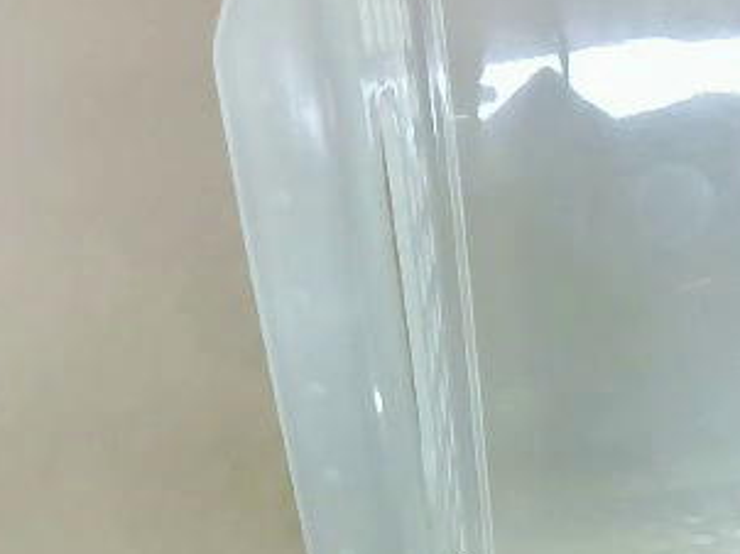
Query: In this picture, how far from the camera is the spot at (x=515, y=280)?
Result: 19.3 cm
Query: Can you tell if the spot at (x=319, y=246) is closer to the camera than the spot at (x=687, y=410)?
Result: yes
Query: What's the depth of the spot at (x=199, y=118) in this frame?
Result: 18.1 cm
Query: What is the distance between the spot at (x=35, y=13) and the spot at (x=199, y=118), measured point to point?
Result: 4.5 cm
